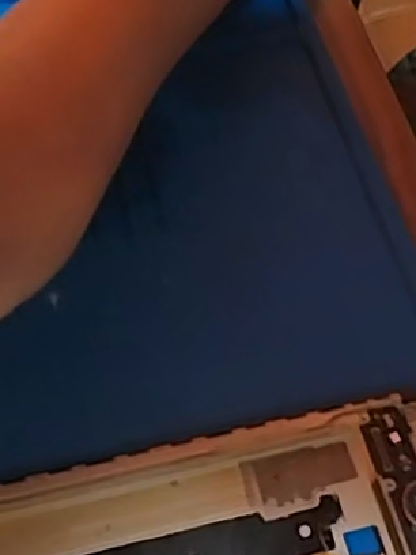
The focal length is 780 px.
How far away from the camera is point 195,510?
151 millimetres

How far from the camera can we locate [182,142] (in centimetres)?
20.6

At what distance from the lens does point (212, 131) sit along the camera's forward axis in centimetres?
21.0

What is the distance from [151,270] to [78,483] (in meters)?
0.055

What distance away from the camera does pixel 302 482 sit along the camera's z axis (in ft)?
0.508

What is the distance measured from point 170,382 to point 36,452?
31mm

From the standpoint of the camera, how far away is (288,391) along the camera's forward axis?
0.170m

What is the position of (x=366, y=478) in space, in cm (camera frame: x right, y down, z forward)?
(3.2, 4.0, 15.4)

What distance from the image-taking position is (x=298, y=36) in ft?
0.780

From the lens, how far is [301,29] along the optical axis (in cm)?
23.9

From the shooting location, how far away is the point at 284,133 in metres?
0.217

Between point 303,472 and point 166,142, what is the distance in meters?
0.093

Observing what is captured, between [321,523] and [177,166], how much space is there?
0.318 ft

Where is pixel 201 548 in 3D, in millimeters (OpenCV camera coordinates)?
(-1, 50, 147)

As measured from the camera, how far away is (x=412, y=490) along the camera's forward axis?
15.1 centimetres

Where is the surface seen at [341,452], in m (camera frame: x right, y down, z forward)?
(0.027, 0.035, 0.158)
